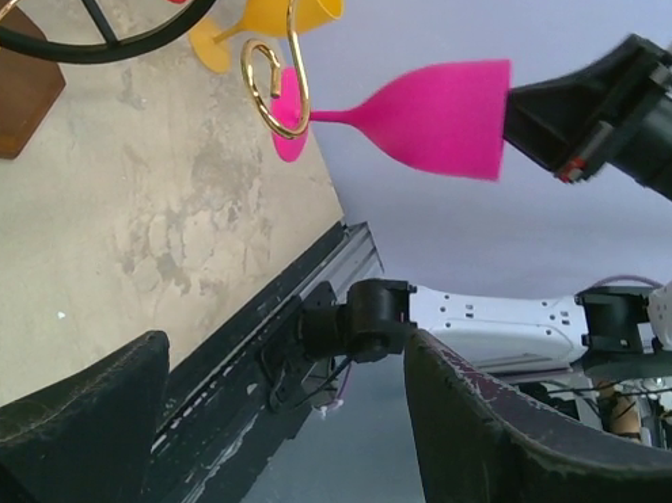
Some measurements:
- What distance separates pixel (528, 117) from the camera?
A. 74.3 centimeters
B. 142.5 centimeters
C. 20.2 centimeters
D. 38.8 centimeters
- D
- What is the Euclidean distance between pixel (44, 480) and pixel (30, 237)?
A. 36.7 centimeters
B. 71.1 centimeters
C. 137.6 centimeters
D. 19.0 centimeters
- A
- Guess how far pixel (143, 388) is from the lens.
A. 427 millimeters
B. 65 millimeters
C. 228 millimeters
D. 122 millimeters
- D
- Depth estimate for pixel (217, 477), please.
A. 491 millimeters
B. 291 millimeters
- A
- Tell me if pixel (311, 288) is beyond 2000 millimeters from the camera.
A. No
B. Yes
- A
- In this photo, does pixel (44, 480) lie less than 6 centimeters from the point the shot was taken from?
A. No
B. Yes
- A
